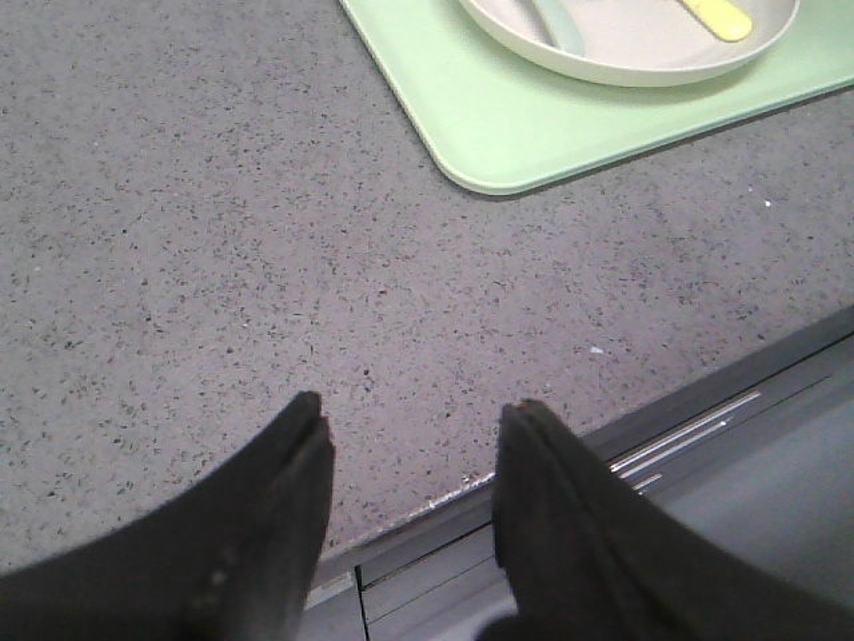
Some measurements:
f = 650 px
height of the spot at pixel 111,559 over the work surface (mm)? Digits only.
184
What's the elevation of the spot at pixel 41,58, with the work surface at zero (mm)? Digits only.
0
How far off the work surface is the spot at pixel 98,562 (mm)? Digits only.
184
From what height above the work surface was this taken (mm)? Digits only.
258
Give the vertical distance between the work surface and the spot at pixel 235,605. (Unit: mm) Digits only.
180
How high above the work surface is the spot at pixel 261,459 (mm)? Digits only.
167
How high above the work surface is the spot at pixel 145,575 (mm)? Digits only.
186
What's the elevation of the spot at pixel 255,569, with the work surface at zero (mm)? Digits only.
176
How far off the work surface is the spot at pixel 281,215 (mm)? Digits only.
0
